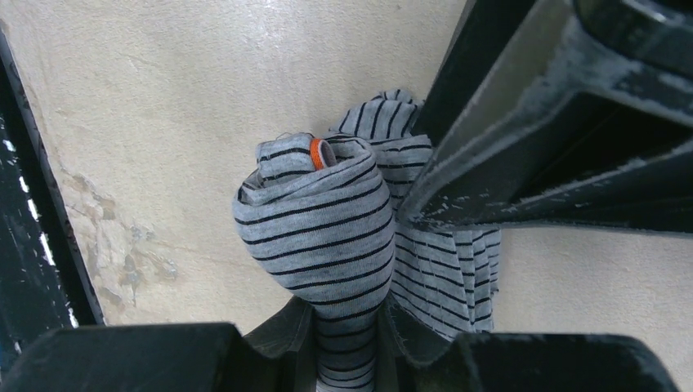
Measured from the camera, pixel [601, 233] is 145 mm away.
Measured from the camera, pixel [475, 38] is 104 mm away.
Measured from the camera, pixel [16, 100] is 176 mm away.
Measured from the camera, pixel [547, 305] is 156 mm away.
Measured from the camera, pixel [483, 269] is 135 mm away.
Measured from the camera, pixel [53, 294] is 200 mm away.
